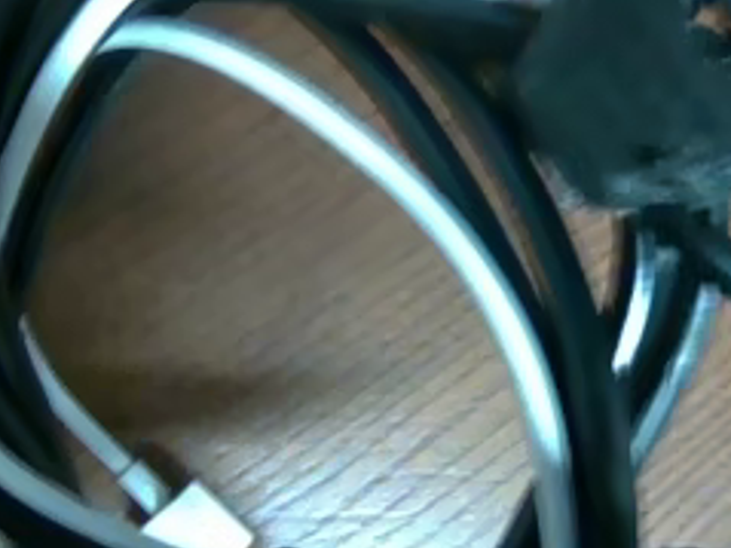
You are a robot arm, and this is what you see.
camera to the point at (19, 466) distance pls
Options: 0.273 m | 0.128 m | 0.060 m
0.128 m
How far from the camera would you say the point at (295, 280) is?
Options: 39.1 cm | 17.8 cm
17.8 cm
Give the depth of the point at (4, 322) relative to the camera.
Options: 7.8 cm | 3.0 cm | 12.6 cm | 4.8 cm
12.6 cm
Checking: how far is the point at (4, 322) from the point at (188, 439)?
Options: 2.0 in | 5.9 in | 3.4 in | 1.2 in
2.0 in
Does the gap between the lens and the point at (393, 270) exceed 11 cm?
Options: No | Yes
Yes
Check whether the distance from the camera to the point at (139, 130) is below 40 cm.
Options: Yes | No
Yes
